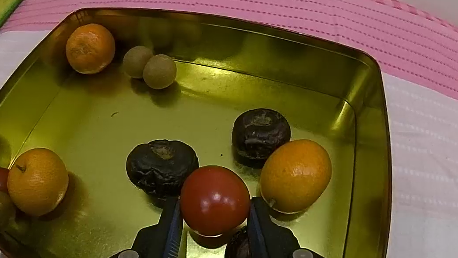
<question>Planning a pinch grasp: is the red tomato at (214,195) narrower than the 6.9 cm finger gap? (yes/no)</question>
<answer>Yes.</answer>
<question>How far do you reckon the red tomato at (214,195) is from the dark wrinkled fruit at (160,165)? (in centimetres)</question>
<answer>Around 3.7 cm.</answer>
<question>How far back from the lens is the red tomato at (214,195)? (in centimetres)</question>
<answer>Around 10.7 cm.</answer>
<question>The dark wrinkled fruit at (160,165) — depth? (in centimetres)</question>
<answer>Around 13.1 cm.</answer>
